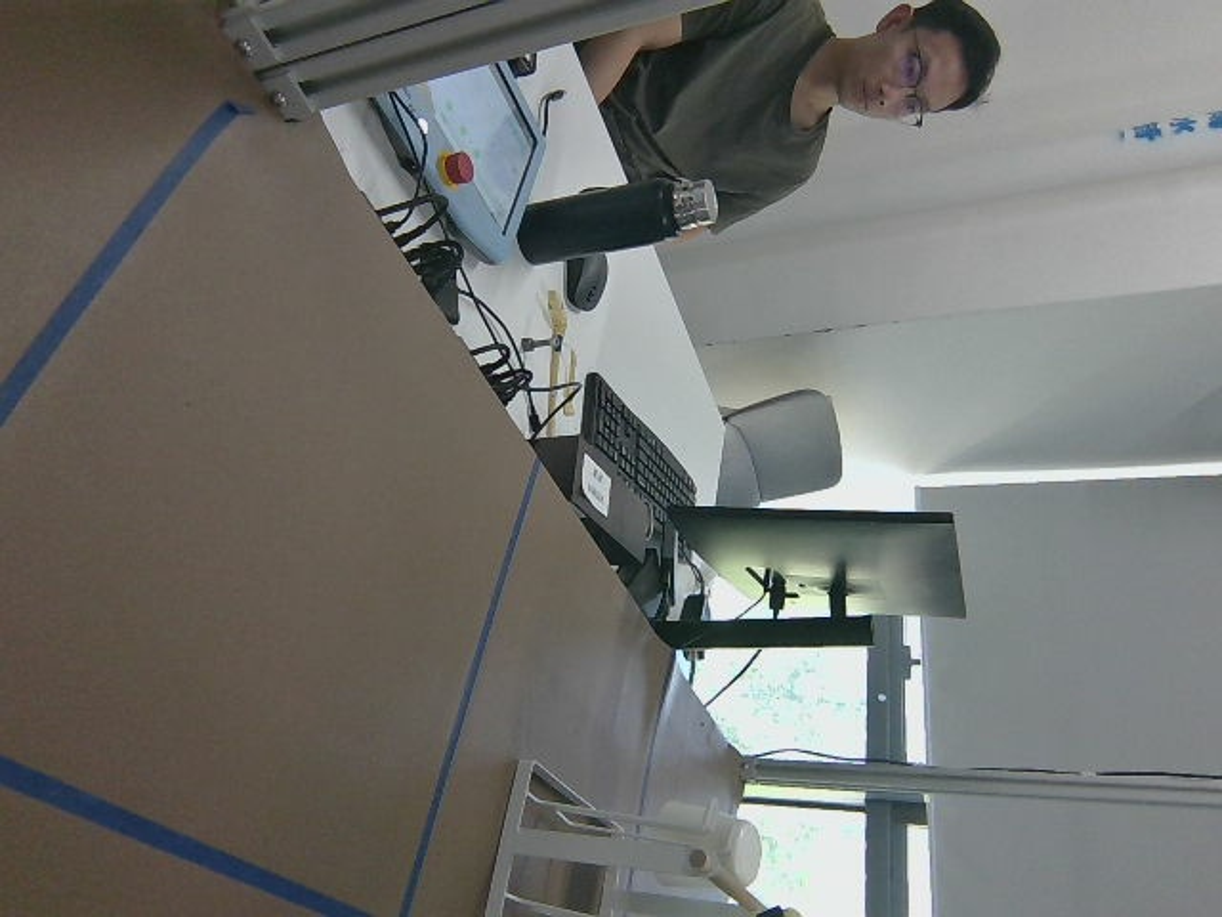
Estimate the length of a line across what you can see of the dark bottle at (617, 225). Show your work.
Actual size ≈ 6.7 cm
Opposite edges: (611, 188), (622, 248)
Size in pixels = √((622 - 611)² + (248 - 188)²) = 61 px
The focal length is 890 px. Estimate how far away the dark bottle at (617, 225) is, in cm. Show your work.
Depth = focal length · actual size / size in pixels = 890 · 6.7 / 61 = 97.8 cm
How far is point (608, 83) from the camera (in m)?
1.537
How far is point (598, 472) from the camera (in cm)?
103.3
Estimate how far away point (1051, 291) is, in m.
2.151
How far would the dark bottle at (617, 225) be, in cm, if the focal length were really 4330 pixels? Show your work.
Depth = focal length · actual size / size in pixels = 4330 · 6.7 / 61 = 475.6 cm
